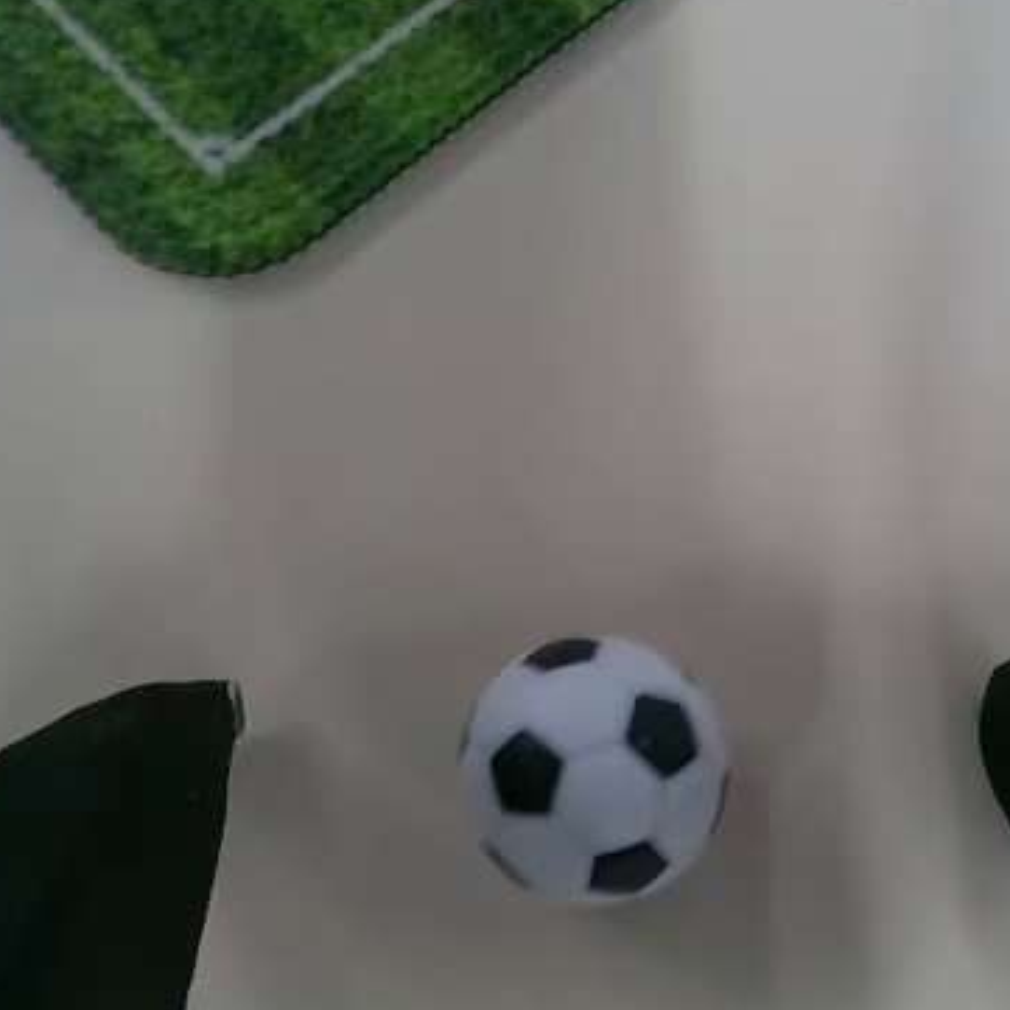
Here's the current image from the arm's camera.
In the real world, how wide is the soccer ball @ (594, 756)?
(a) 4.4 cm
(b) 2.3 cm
b
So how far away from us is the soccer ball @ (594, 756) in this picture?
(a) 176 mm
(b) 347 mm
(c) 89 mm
c
